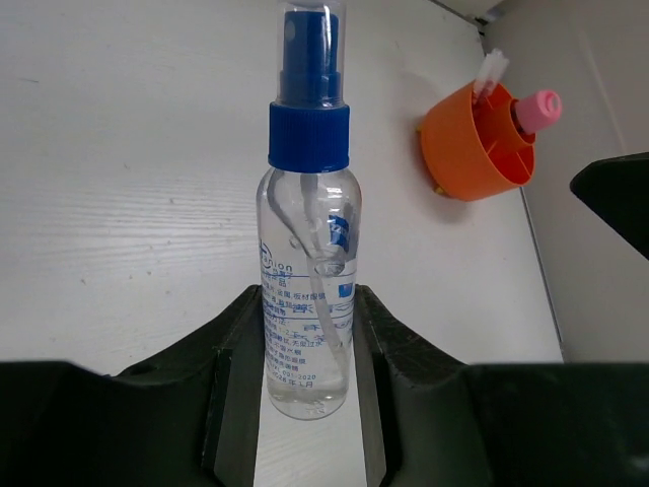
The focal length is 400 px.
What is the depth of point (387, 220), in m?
0.474
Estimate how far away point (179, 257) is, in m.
0.313
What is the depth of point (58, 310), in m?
0.257
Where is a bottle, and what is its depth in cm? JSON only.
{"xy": [309, 192], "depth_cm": 10.6}
